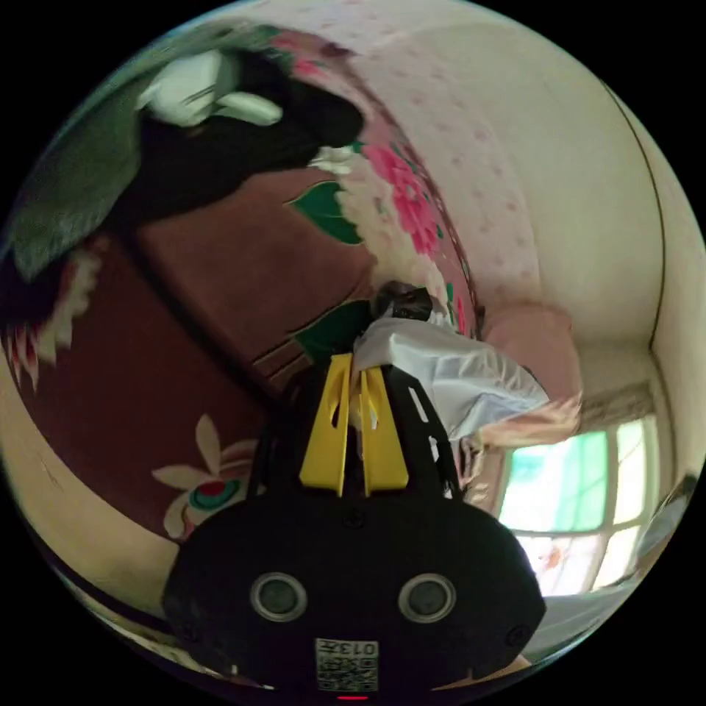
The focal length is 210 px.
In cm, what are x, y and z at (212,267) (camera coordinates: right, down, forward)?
(-13.6, -8.7, 15.8)

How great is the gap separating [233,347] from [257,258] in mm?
98

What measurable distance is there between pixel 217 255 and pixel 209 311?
0.059m

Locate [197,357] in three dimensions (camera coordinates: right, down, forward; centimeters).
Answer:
(-13.3, -0.1, 14.4)

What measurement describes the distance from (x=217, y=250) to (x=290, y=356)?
0.135 metres

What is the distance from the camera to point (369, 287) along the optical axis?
1.123ft

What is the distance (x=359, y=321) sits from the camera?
311mm

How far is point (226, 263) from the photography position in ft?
0.555

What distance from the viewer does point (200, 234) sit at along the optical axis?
0.476ft

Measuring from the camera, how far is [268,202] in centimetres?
20.3

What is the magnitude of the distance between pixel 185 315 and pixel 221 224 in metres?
0.107

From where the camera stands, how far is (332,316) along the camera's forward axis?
10.66 inches

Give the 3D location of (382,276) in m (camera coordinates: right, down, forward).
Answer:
(0.051, -0.159, 0.380)

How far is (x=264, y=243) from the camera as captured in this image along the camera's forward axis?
0.659 ft

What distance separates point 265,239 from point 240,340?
0.123 metres

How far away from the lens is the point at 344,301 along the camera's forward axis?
28.9 cm

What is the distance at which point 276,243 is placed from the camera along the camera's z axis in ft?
0.687
